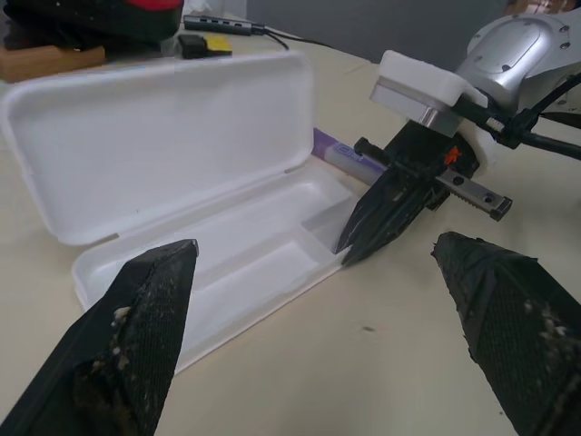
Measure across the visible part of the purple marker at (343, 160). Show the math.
Actual size ≈ 2.4 cm
Opposite edges: (339, 168), (351, 147)
Size in pixels = √((351 − 339)² + (168 − 147)²) = 24 px
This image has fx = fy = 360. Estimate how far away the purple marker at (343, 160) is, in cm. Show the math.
Distance from the camera = focal length × actual size / size in pixels = 360 × 2.4 / 24 = 36.0 cm
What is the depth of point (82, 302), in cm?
19.7
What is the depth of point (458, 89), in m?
0.186
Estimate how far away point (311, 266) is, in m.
0.232
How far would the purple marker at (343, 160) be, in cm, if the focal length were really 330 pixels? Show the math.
Distance from the camera = focal length × actual size / size in pixels = 330 × 2.4 / 24 = 33.0 cm
